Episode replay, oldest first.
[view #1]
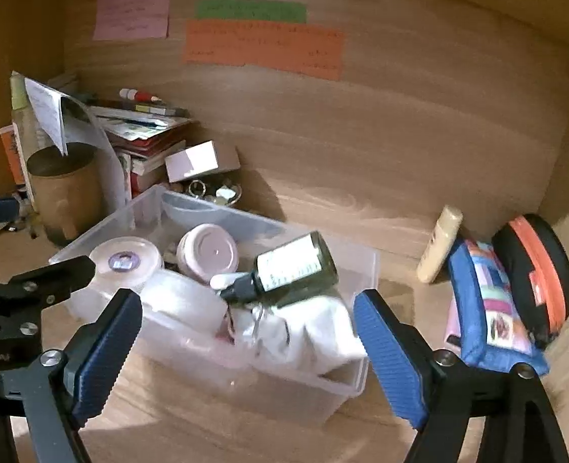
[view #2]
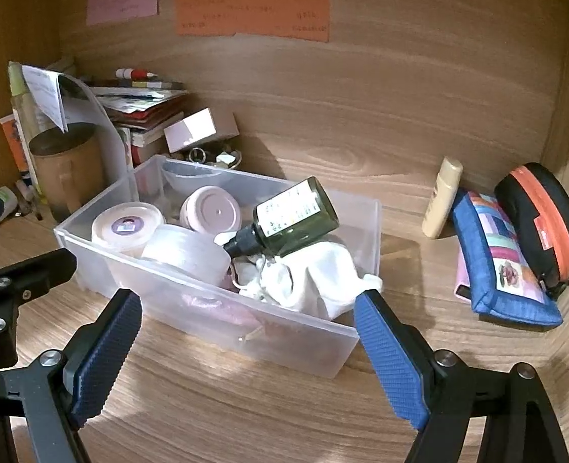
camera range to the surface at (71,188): 27.6 cm.
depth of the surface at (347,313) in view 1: 20.7 cm.
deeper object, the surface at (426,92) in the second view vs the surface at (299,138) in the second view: The surface at (299,138) in the second view.
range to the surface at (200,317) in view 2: 21.8 cm.
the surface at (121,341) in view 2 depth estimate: 8.7 cm.
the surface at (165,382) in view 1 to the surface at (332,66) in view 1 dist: 36.8 cm.
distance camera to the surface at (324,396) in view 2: 21.0 cm.
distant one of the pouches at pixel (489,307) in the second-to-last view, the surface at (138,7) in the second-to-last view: The surface at (138,7) in the second-to-last view.
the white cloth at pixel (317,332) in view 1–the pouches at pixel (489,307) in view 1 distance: 19.5 cm.
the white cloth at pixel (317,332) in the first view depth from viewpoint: 19.4 cm.
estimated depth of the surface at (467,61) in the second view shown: 28.5 cm.
